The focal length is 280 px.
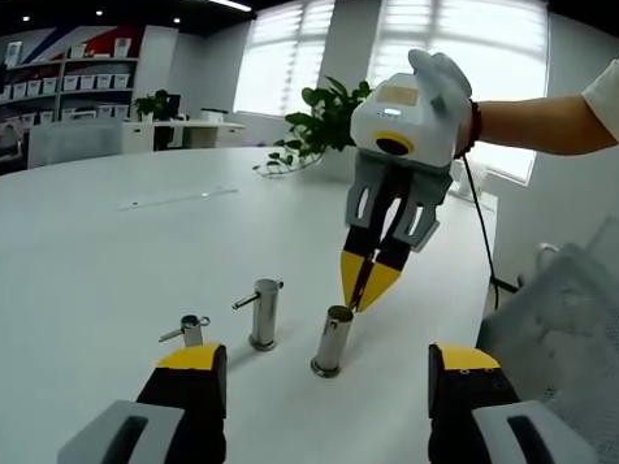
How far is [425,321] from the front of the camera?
0.297m

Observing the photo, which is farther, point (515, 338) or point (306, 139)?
point (306, 139)

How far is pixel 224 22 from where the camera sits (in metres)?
3.909

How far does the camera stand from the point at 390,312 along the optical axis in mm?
308

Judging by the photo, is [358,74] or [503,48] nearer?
[503,48]

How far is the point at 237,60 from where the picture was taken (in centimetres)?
380.4

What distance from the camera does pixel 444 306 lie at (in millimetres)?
331

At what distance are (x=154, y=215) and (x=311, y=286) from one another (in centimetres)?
31.9

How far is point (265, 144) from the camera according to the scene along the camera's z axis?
11.783ft

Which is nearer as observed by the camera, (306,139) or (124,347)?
(124,347)

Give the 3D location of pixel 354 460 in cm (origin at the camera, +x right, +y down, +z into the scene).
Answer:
(2.8, 15.8, 13.9)

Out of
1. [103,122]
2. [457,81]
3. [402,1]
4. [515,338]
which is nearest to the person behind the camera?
[457,81]

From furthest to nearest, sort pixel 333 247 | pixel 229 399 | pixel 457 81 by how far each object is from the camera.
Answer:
1. pixel 333 247
2. pixel 229 399
3. pixel 457 81

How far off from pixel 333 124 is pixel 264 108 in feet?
10.338

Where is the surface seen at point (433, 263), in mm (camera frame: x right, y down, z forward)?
(220, 56, 452)

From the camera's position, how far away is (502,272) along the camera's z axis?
193.9 cm

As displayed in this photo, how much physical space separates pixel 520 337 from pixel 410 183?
216mm

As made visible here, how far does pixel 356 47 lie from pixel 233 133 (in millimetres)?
1782

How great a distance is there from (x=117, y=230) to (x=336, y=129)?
699 mm

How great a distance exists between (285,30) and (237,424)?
4.171 metres

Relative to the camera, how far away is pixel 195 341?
16.4cm

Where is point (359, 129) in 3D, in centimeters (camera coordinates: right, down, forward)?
(3.3, -6.8, 17.1)

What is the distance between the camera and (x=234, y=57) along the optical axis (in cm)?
383.1
